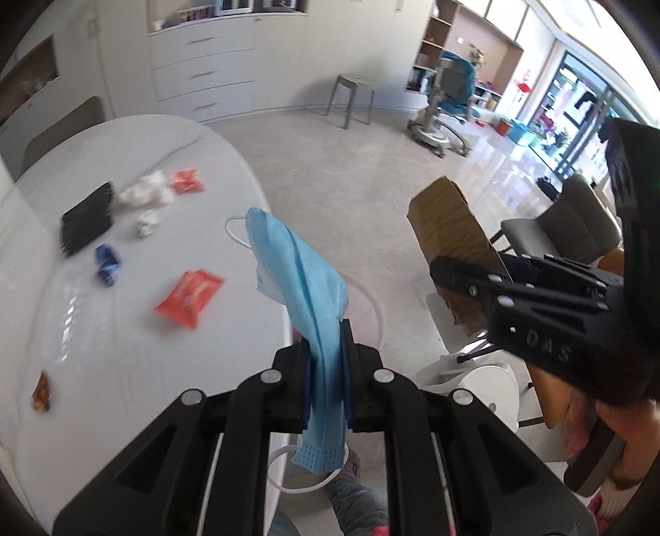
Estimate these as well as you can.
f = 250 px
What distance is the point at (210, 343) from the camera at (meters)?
0.251 meters
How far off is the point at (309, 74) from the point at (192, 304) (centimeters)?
225.3 centimeters
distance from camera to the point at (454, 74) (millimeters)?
1365 millimeters
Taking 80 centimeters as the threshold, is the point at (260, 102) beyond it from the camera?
yes
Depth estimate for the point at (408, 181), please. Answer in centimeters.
166.9 centimeters
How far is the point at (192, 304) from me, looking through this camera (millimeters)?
245 millimeters
